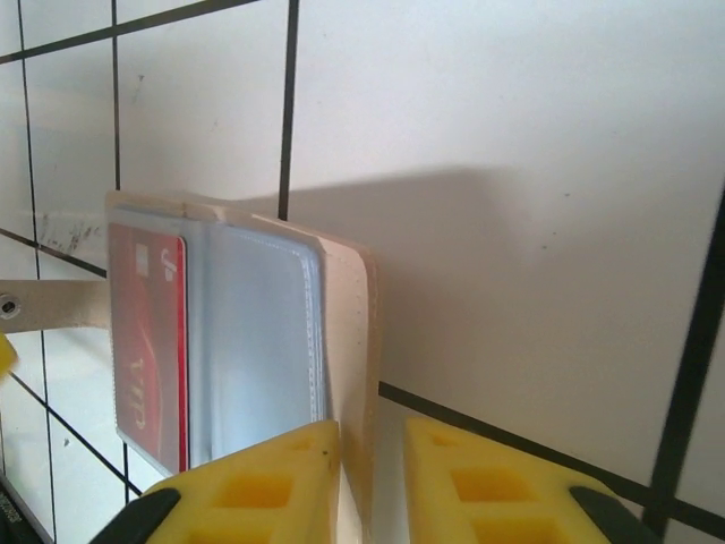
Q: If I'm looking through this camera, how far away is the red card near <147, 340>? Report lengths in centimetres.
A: approximately 15.8 cm
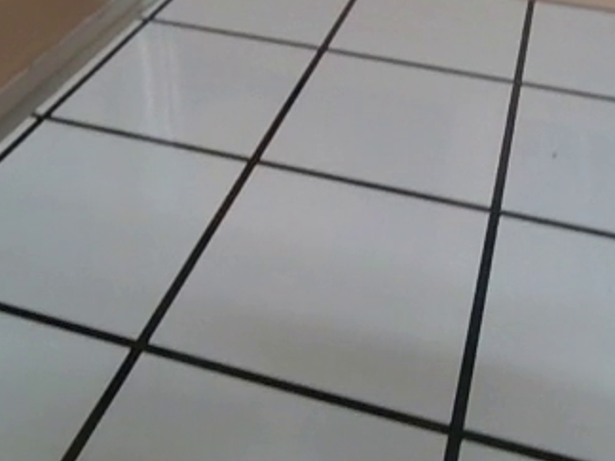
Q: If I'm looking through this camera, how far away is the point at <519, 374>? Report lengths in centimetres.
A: approximately 23.3 cm
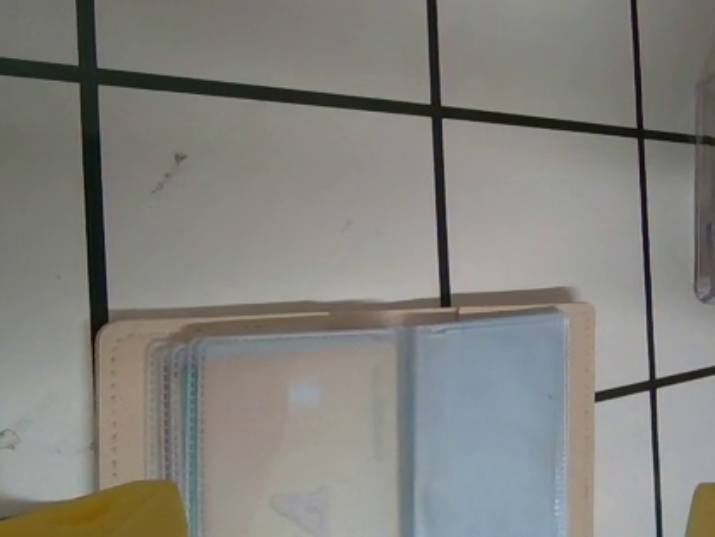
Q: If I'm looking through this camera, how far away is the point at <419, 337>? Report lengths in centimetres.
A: approximately 19.7 cm
